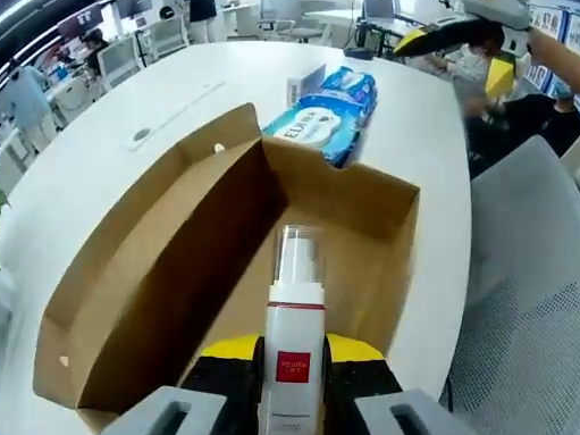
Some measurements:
Compute the depth of the box located at [164, 270] in camera coordinates. Reply in plain English.
Along the camera's viewing axis, the box located at [164, 270] is 15.4 cm out.
How far is the bottle located at [294, 367] from me, looking through this camera? Reply in plain English.
The distance from the camera to the bottle located at [294, 367] is 9.1 cm.
Guess how far the surface at [251, 68] is from the lens. Reply in plain English.
From the lens, the surface at [251, 68] is about 56.8 cm away.
I want the one farther from the camera, the surface at [160, 55] or the surface at [235, 159]. Reply in plain English.
Comparing the surface at [235, 159] and the surface at [160, 55], the more distant object is the surface at [160, 55].
Who's farther from the camera here, the surface at [429, 160] or the surface at [299, 326]? Reply in plain English.
Between the surface at [429, 160] and the surface at [299, 326], the object deeper in the scene is the surface at [429, 160].
